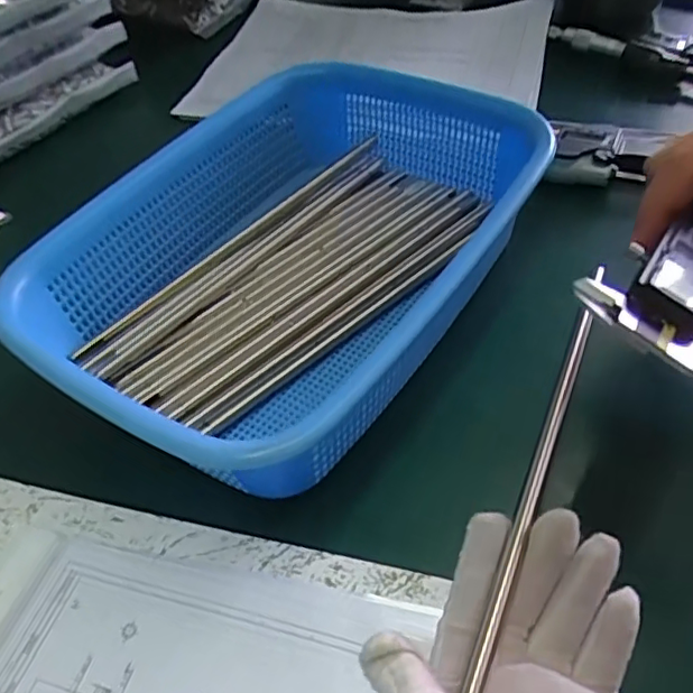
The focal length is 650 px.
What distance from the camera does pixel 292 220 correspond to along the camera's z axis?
421 millimetres

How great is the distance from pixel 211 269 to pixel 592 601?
0.895 ft

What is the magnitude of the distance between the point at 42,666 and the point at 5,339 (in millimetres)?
144

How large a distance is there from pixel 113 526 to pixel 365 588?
12.7 centimetres

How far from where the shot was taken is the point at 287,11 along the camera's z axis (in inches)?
23.82

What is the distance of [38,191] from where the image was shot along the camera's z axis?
535mm

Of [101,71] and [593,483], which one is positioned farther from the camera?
[101,71]

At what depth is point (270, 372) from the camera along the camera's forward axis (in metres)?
0.362

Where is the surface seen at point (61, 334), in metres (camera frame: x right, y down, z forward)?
(-0.153, -0.006, 0.354)

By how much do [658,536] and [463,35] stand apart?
414 millimetres

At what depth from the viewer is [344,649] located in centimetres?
25.6

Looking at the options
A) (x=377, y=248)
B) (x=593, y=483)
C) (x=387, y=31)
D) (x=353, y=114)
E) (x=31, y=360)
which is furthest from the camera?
(x=387, y=31)

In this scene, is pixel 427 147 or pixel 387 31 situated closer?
pixel 427 147

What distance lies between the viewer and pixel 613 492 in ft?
1.177

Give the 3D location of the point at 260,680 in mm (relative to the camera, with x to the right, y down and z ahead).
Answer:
(-34, 132, 255)

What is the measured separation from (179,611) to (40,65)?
0.436 m

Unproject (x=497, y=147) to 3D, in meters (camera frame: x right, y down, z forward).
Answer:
(0.093, -0.122, 0.400)

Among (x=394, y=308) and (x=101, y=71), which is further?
(x=101, y=71)

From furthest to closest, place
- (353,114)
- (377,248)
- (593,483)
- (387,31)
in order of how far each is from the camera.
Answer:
(387,31) > (353,114) > (377,248) > (593,483)

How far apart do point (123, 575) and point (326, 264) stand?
0.691 ft

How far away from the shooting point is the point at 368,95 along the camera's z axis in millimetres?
427

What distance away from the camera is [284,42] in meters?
0.588

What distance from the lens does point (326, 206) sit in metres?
0.436
